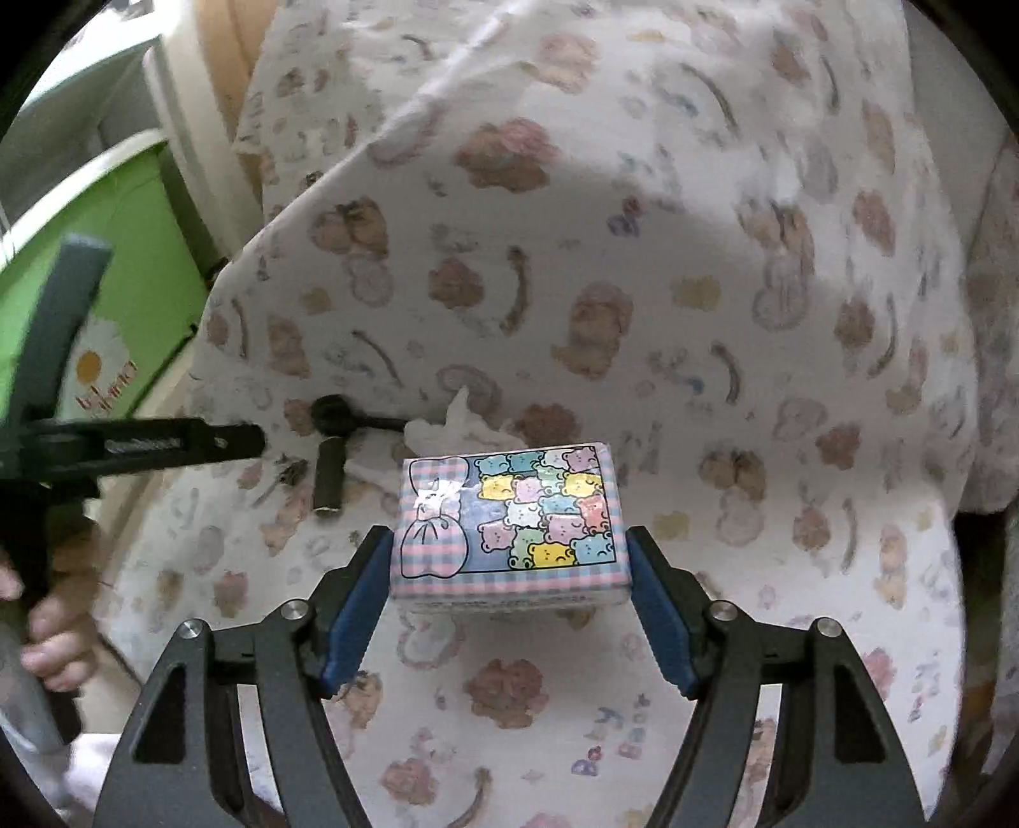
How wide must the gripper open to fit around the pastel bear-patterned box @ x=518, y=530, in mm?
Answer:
69
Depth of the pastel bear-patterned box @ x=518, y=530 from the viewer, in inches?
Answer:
4.4
